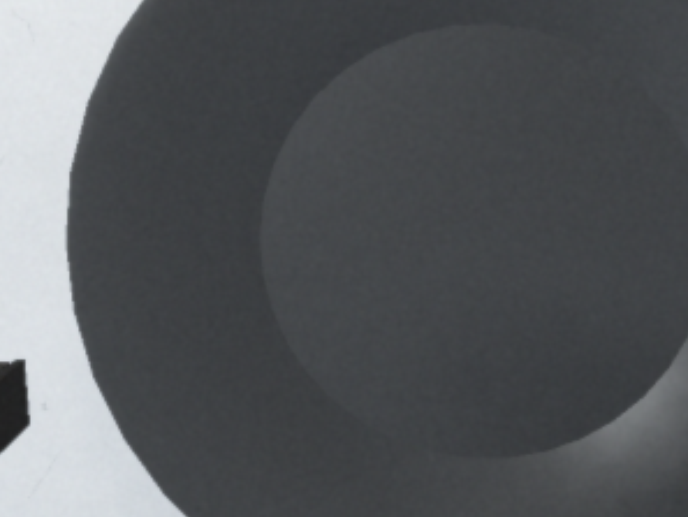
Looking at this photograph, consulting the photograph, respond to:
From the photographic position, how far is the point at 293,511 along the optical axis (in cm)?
24.6

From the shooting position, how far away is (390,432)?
9.75 inches

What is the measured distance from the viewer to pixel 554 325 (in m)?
0.24

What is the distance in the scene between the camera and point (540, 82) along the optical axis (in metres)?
0.22
